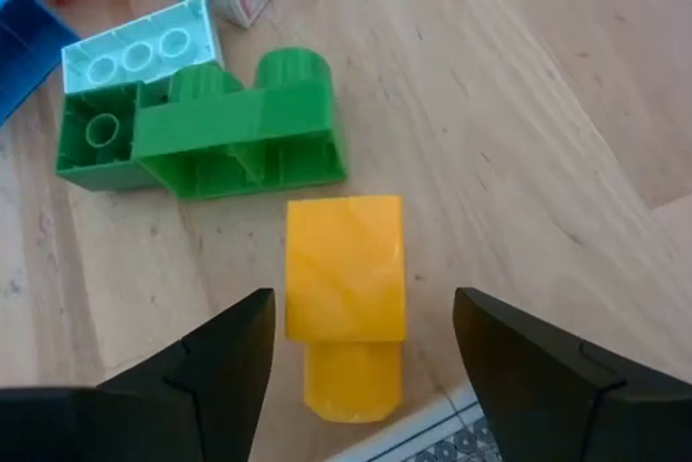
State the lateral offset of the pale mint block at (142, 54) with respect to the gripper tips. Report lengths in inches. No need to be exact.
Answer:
Approximately 3 in left.
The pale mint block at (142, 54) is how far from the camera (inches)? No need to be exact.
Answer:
It's 6 in away.
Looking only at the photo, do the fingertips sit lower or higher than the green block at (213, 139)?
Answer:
In the photo, the fingertips appear lower than the green block at (213, 139).
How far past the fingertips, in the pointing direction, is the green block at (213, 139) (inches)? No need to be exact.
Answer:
Close to 1 in.
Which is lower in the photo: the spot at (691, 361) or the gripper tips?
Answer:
In the photo, the spot at (691, 361) appears lower than the gripper tips.
